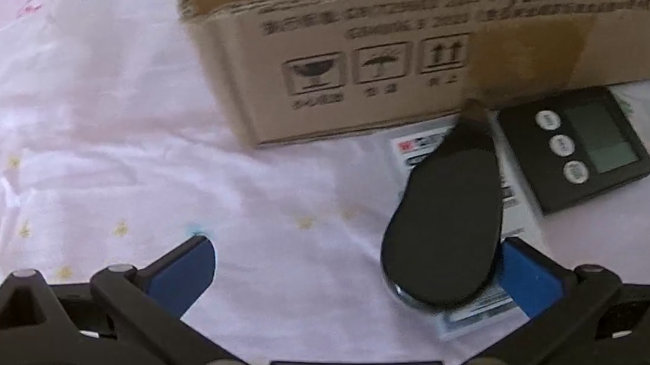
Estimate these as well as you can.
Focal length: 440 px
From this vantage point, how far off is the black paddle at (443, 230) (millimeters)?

146 millimeters

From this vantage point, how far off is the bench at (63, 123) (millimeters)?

195 millimeters

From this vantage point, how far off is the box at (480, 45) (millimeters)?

159 millimeters

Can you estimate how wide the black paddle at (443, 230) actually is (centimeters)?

3.7 centimeters

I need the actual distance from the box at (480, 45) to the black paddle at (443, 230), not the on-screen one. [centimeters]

6.9 centimeters

